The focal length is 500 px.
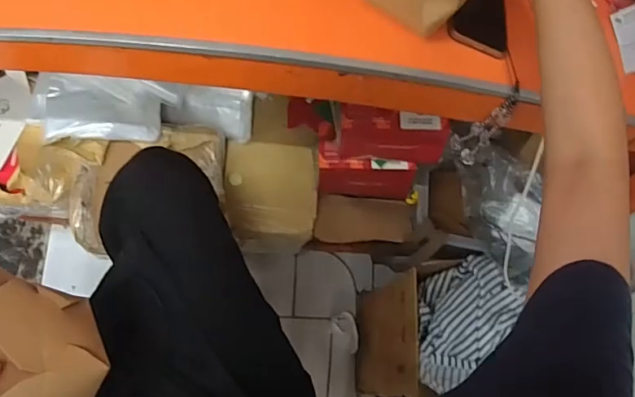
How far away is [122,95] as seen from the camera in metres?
0.867

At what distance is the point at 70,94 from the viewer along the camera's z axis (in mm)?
844

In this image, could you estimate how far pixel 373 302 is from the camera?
117.1 centimetres

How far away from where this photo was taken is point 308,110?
2.985ft

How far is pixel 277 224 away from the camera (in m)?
0.950

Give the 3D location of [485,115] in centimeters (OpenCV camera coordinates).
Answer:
(20.5, -9.2, 57.3)

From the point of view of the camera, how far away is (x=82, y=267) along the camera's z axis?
3.664ft

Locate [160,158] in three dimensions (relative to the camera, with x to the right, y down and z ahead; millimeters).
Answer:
(-207, -52, 638)

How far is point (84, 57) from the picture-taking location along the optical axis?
897 millimetres

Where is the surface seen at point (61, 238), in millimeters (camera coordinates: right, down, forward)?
(-623, 109, 1122)

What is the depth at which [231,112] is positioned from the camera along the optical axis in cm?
92.8

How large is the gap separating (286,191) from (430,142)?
1.002 ft

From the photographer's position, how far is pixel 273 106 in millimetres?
1023
